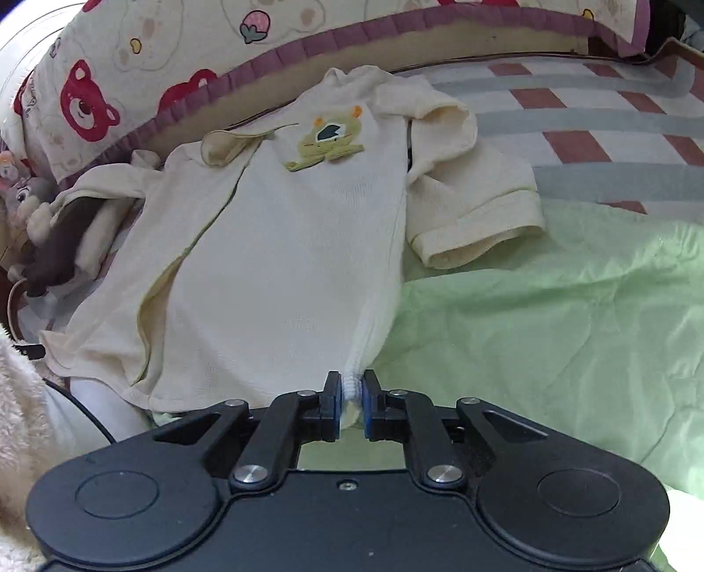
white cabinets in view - Nope
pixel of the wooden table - Not in the image
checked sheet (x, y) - (585,115)
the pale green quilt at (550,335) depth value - 19.9 cm
